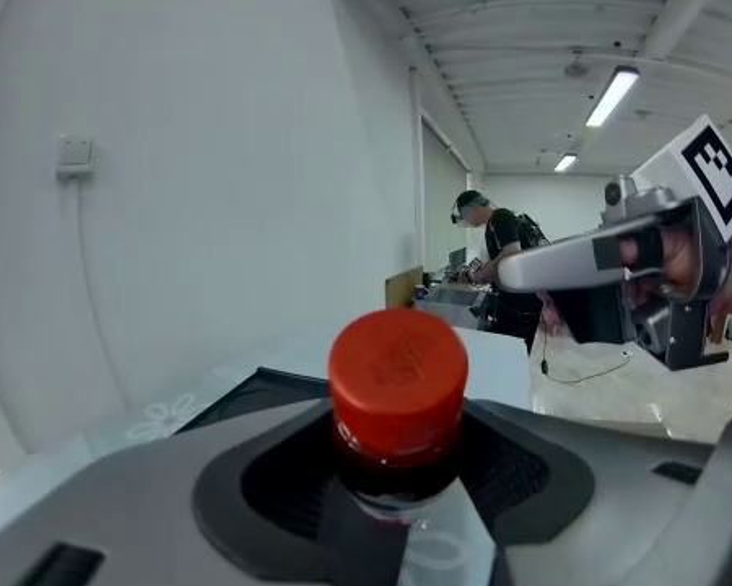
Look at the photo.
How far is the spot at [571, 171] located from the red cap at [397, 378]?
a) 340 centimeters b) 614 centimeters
b) 614 centimeters
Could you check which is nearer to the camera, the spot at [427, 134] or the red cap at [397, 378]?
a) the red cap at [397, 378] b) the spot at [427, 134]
a) the red cap at [397, 378]
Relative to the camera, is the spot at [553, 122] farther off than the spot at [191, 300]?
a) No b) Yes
b) Yes
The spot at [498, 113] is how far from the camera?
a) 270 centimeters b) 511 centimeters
a) 270 centimeters
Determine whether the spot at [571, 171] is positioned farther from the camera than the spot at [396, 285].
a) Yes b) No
a) Yes
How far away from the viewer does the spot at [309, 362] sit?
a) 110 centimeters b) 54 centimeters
b) 54 centimeters
